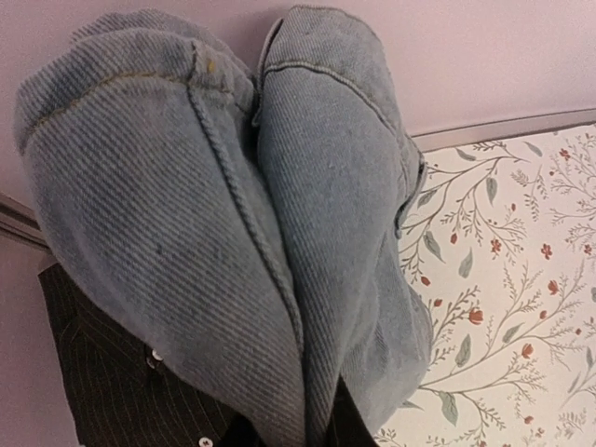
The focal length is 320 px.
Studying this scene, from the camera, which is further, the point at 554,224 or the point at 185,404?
the point at 554,224

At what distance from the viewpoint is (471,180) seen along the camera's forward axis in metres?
0.30

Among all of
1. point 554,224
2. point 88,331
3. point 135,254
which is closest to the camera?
point 135,254

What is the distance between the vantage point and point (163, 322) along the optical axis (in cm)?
6.2

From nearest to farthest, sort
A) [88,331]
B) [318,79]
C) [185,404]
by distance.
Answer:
1. [318,79]
2. [185,404]
3. [88,331]

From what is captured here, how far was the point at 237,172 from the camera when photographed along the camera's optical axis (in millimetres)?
75

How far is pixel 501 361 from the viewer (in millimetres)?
237

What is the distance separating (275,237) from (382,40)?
0.18 metres

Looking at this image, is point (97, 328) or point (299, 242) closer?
point (299, 242)

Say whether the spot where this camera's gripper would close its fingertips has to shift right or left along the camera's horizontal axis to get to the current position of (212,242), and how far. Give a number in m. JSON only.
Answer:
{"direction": "left", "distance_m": 0.018}

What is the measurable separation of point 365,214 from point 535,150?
35.4 cm

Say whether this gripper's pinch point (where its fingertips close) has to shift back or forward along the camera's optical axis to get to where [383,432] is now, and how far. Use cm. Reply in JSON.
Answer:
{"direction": "forward", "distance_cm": 13.3}

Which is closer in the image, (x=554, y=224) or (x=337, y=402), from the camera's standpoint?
(x=337, y=402)

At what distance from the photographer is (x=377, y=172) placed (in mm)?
100

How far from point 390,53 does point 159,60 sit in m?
0.19

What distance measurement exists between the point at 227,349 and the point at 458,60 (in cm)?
26.9

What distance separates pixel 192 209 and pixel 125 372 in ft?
0.77

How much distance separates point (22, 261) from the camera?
0.26 m

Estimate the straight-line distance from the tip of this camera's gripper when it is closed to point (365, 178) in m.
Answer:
0.07

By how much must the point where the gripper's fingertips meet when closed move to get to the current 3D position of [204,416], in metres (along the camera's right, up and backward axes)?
(-0.071, -0.102, -0.114)

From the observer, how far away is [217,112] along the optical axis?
0.08 m

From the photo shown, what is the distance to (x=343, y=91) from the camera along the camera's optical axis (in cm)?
9.6

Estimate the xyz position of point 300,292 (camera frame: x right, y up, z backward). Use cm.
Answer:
(0.1, -1.8, -7.6)

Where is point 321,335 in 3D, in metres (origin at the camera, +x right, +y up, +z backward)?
(0.006, -0.028, -0.073)

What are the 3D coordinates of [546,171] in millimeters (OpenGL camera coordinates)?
(300, 57, -295)

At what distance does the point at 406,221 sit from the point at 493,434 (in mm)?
232

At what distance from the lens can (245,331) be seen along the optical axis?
0.209 feet
